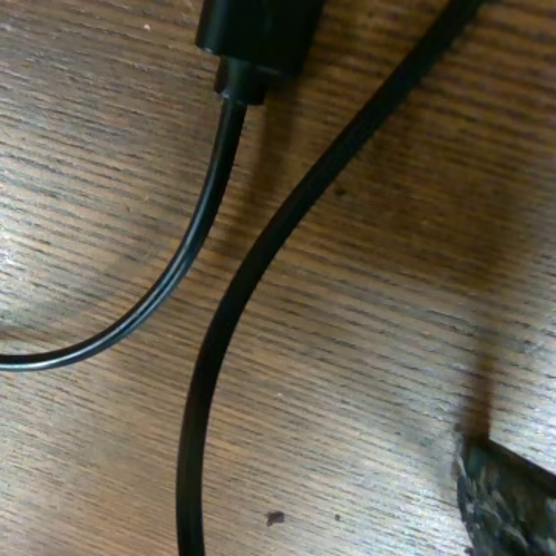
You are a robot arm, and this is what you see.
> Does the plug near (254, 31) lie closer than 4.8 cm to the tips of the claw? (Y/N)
N
